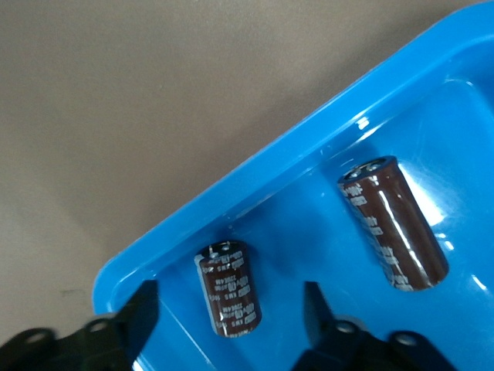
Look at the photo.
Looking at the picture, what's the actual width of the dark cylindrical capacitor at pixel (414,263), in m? 0.025
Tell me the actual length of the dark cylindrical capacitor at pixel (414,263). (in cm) 6.5
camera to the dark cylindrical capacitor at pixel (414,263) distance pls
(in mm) 137
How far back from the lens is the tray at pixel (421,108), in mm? 145
